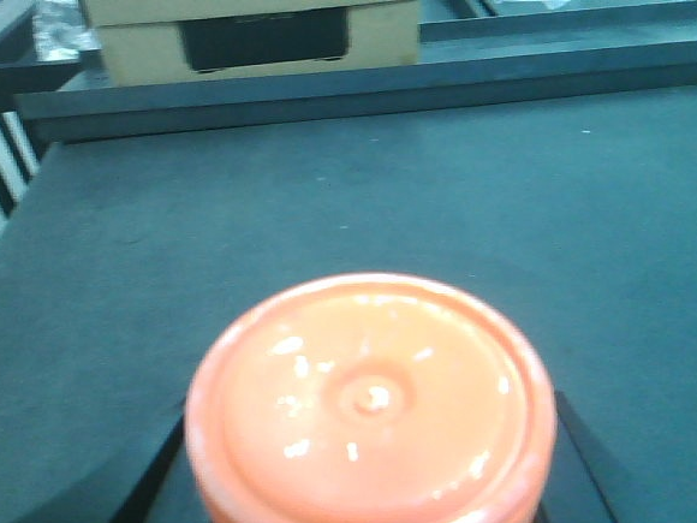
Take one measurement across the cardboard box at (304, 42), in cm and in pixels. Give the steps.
Physical size ≈ 45.6 cm
Endpoints: (102, 42), (417, 42)
Size in the image = 417 − 102 = 315 px
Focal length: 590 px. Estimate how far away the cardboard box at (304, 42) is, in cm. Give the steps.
Distance from the camera = focal length × physical size / size in the image = 590 × 45.6 / 315 = 85.4 cm
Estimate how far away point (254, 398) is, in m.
0.086
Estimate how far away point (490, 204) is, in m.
0.738
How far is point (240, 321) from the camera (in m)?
0.097
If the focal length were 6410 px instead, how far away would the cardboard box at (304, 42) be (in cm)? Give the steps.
Distance from the camera = focal length × physical size / size in the image = 6410 × 45.6 / 315 = 927.9 cm
